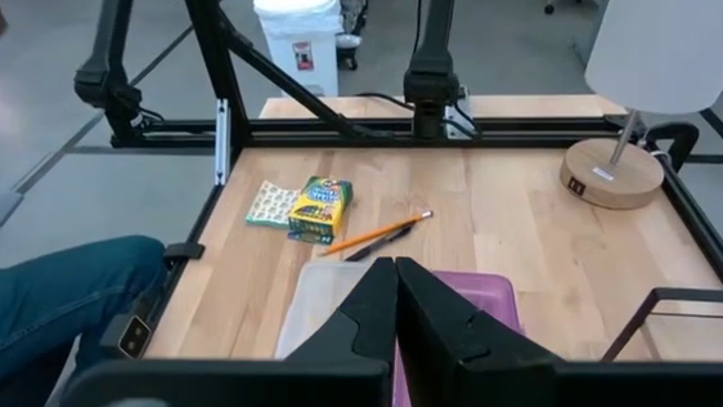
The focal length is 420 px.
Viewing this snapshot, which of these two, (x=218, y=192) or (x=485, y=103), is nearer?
(x=218, y=192)

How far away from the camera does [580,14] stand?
9.869 ft

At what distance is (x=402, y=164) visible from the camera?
74.0 cm

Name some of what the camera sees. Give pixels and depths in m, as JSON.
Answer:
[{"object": "table", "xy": [211, 273], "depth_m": 0.594}]

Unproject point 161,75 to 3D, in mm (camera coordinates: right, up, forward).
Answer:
(-1408, 900, 2885)

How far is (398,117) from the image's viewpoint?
0.814 m

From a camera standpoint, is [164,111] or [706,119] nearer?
[706,119]

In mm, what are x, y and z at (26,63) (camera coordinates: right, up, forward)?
(-2637, 1098, 3182)

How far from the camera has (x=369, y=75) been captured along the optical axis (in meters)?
2.578

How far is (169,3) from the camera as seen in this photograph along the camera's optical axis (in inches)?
148.62

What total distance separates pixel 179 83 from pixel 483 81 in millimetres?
1972

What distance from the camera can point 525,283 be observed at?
548 mm

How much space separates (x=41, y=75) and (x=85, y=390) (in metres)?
3.926

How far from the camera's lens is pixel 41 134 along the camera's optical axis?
2446mm

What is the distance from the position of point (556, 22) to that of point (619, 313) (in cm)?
301.4

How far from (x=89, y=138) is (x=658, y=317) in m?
2.777

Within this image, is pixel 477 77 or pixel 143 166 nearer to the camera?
pixel 143 166

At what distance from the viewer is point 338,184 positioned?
669 mm
